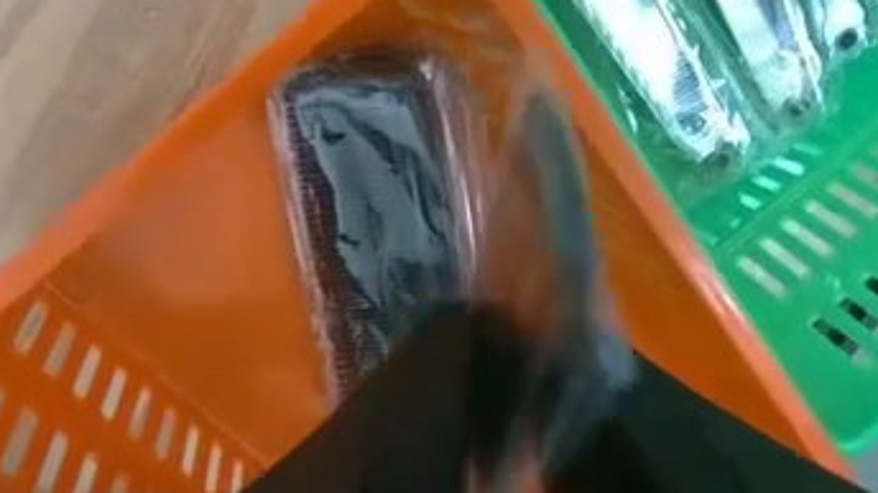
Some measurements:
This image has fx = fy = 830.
Prompt: Teleop check — nudging the hand 8 cm forward, would it still be short of the dark narrow packet @ [373, 213]? Yes or no?
Response: no

Prompt: left or right for the dark narrow packet @ [373, 213]
Response: left

